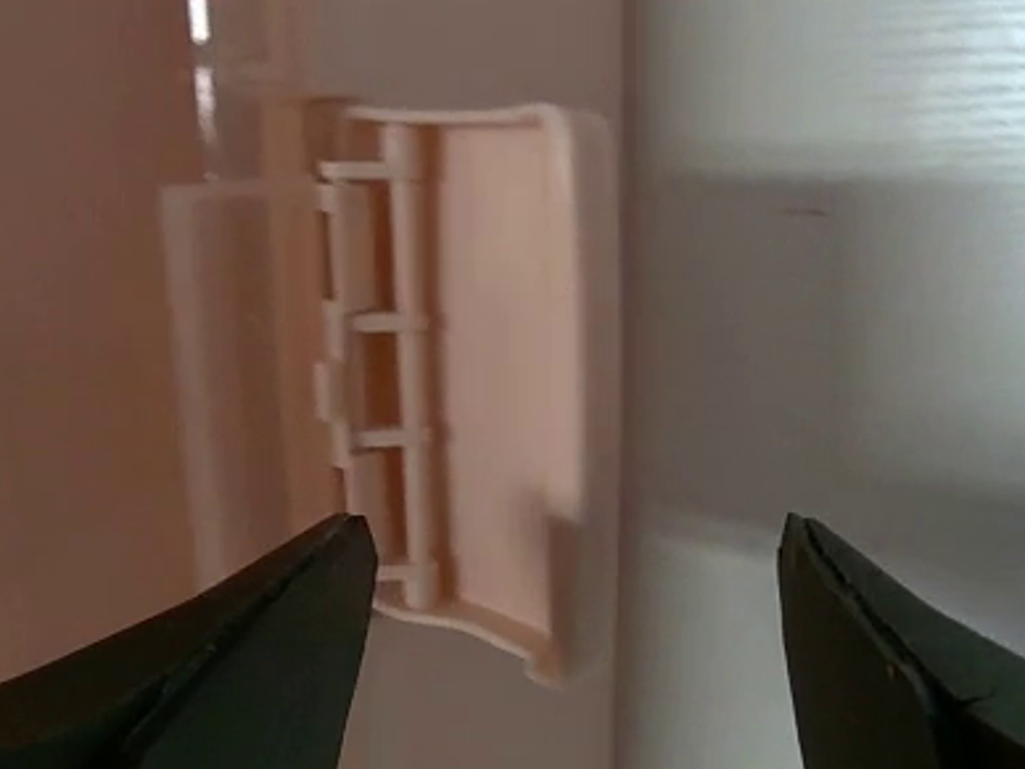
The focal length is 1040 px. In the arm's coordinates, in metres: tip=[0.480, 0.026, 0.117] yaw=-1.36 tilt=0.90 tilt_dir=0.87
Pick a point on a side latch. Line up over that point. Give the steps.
Side latch: at (476, 395)
Where the gripper would land: (876, 418)
Gap right in the picture ~ -0.023 m
Gap up in the picture ~ 0.017 m
Picture right, in the arm's axes = (cos(yaw), sin(yaw)) = (cos(-1.36), sin(-1.36)) = (0.209, -0.978)
Picture up, in the arm's axes = (-sin(yaw), cos(yaw)) = (0.978, 0.209)
Move = gap right * picture right + gap up * picture up = -0.023 * (0.209, -0.978) + 0.017 * (0.978, 0.209) = (0.012, 0.026) m
Goal = tip + move = (0.480, 0.026) + (0.012, 0.026) = (0.492, 0.052) m
Length of the move = sqrt(0.012**2 + 0.026**2) = 0.029 m
Lined up before moving (within 0.02 m)? 0.029 >= 0.02, so no
